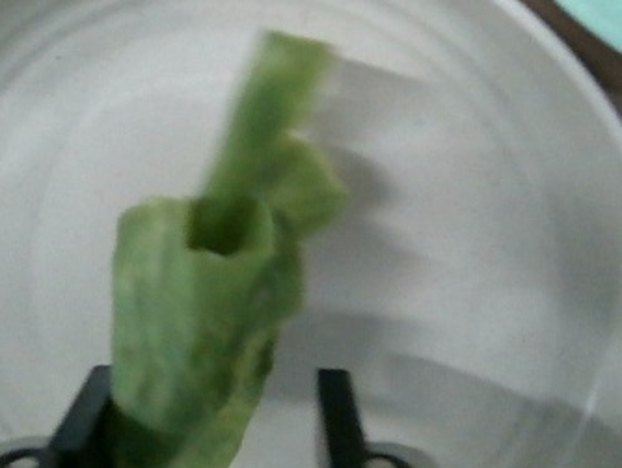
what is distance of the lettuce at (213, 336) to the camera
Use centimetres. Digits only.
13.5
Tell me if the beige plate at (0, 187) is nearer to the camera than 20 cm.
Yes
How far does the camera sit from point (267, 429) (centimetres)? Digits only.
19.3
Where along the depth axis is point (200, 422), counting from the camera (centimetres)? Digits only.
14.4
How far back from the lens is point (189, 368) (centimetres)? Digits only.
13.6
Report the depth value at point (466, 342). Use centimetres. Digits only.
17.1
